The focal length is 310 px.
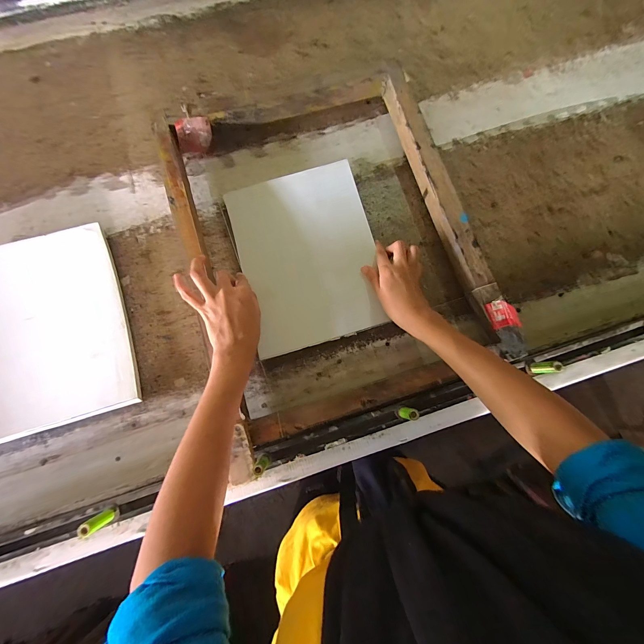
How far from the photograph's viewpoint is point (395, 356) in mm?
450

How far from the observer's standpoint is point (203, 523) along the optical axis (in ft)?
0.884

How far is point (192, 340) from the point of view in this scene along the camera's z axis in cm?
44.4

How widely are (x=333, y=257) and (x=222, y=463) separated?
12.00 inches

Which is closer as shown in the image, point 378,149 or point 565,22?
point 378,149

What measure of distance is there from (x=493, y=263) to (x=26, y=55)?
0.879 meters

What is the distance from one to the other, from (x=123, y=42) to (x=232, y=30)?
19.4 cm

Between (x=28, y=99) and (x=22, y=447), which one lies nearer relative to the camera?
(x=22, y=447)

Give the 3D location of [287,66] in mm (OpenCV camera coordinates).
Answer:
(-62, -457, 547)

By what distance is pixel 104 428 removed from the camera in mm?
419

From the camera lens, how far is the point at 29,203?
0.481 metres

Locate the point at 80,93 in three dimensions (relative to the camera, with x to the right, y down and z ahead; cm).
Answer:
(-41.6, -39.3, 52.7)

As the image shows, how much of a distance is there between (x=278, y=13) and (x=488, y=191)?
507mm

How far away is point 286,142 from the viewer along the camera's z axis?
0.519 m

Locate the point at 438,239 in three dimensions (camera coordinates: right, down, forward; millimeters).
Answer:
(181, -128, 475)

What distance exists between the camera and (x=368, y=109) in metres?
0.526

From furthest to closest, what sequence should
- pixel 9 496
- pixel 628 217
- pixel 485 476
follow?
pixel 485 476 > pixel 628 217 > pixel 9 496

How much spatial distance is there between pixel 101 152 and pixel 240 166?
23.6 cm

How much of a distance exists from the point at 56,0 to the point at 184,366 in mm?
702

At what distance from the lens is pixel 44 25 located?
560 millimetres

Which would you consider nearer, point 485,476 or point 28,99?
point 28,99

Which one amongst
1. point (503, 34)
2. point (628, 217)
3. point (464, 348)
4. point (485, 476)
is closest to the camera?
point (464, 348)

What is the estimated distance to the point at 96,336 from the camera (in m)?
0.432
